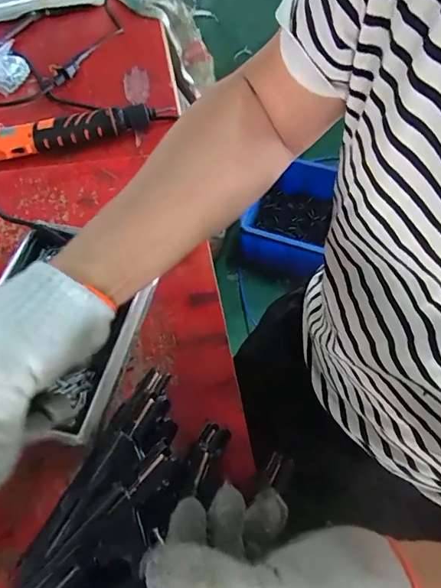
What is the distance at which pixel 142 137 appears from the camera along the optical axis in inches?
25.49

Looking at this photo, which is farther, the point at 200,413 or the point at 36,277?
the point at 200,413

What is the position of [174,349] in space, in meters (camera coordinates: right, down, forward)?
(-0.050, 0.060, 0.461)

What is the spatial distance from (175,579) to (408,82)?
0.936 feet

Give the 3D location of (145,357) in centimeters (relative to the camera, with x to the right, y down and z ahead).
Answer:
(-7.9, 6.8, 45.7)

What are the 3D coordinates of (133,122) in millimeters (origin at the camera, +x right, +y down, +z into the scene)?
(-129, -254, 638)

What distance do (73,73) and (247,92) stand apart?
1.579ft

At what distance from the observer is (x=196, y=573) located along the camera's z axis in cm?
21.3

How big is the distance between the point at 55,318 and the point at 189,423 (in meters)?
0.21

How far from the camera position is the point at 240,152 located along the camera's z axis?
0.36 metres

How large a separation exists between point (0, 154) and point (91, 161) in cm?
12.3

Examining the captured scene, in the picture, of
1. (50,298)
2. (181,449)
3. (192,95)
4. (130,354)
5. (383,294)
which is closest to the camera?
(50,298)

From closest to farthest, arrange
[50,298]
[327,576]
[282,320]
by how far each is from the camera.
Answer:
[327,576], [50,298], [282,320]

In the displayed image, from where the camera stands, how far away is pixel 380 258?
0.31 m

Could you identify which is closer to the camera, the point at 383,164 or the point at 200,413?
the point at 383,164

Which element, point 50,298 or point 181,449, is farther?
point 181,449

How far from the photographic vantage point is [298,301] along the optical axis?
0.55 m

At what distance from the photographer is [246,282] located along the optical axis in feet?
4.41

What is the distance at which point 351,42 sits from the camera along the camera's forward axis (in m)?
0.27

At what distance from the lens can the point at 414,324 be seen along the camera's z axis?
291mm

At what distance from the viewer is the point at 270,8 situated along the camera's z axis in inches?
89.20

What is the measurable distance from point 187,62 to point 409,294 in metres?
0.92

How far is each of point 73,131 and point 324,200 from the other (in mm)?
1078
